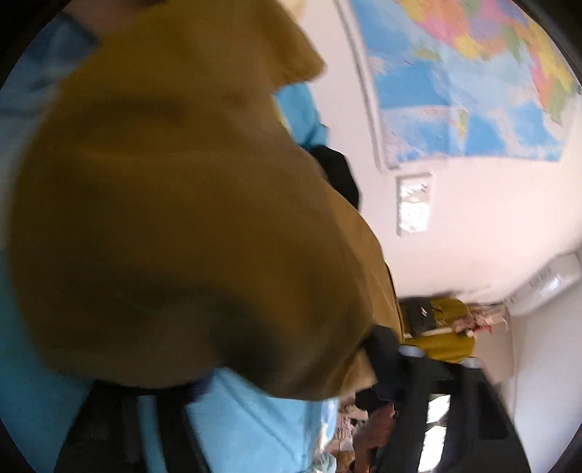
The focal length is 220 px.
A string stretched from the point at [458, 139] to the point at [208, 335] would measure 53 centimeters.
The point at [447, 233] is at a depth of 61 centimeters.
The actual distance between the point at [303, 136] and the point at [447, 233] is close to 58 centimeters.
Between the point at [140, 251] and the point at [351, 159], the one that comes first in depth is the point at [140, 251].
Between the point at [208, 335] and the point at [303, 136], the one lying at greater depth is the point at [303, 136].
